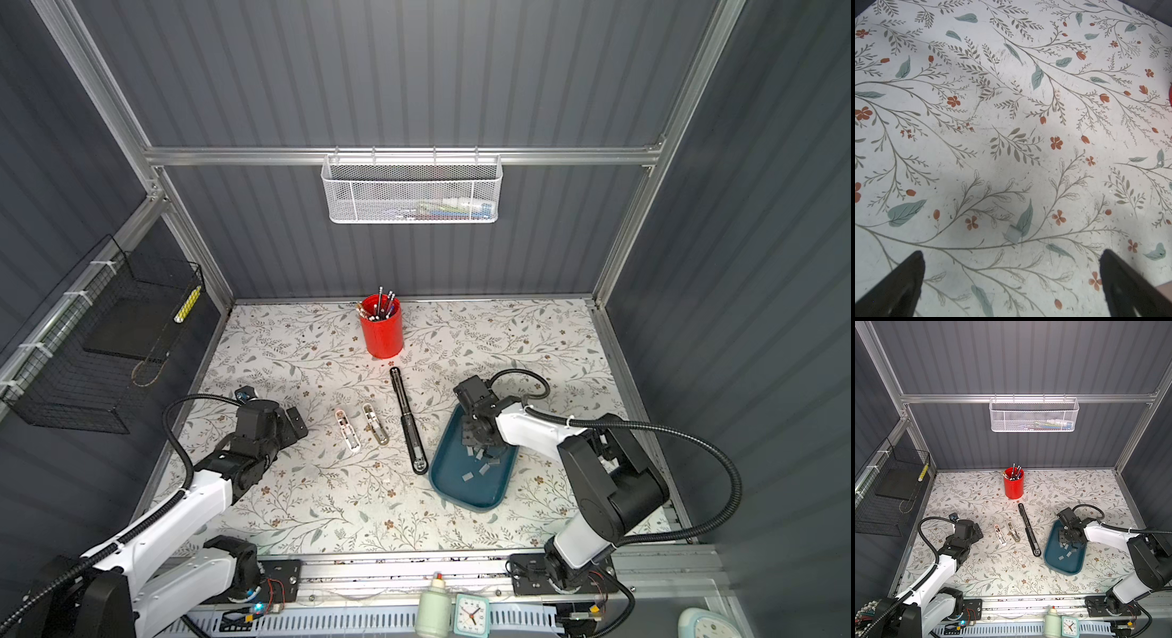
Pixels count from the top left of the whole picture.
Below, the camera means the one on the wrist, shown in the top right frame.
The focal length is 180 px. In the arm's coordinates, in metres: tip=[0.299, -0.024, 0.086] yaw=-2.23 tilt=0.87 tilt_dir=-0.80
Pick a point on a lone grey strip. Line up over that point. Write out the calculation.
Lone grey strip: at (1012, 234)
Spot straight below the gripper: (996, 251)
Gap right in the image ≈ 0.015 m
Gap up in the image ≈ 0.014 m
Image right, in the arm's axes = (cos(yaw), sin(yaw)) = (cos(-2.23), sin(-2.23)) = (-0.612, -0.790)
Image up, in the arm's axes = (-sin(yaw), cos(yaw)) = (0.790, -0.612)
Move = gap right × image right + gap up × image up = 0.015 × (-0.612, -0.790) + 0.014 × (0.790, -0.612) = (0.002, -0.020) m
Target = tip + move = (0.299, -0.024) + (0.002, -0.020) = (0.301, -0.044) m
Distance to move = √(0.002² + (-0.020)²) = 0.02010 m
Lined up to begin with (within 0.02 m)? 0.02010 ≥ 0.02, so no
